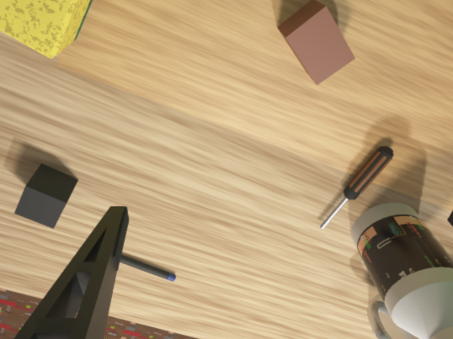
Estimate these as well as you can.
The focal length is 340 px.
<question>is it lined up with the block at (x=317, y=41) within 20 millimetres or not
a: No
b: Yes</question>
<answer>a</answer>
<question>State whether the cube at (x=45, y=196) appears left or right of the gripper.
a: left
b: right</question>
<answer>a</answer>
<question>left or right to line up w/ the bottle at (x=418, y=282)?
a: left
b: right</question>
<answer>b</answer>
